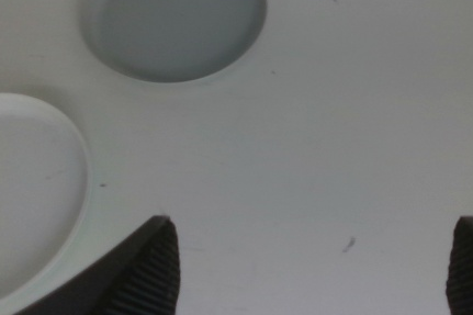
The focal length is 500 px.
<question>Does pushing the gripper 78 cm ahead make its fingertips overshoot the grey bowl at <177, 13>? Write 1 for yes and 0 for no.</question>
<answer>1</answer>
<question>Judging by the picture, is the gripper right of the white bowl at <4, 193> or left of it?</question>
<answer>right</answer>
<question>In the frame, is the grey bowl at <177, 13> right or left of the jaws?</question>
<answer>left</answer>
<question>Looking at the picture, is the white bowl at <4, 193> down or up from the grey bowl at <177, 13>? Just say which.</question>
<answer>down</answer>
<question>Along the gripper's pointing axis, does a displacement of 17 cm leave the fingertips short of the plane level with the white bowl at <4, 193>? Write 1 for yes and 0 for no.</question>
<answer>1</answer>
